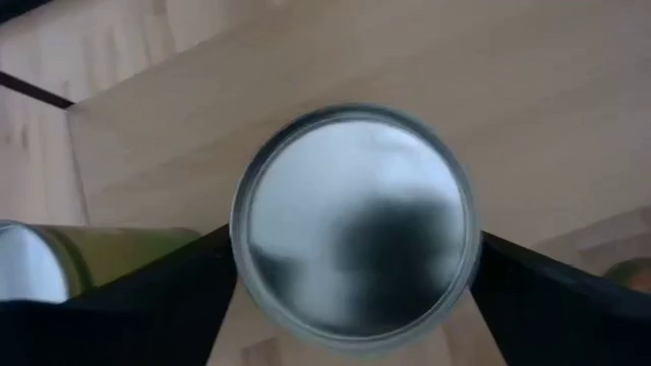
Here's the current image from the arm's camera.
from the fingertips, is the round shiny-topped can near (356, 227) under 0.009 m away nope
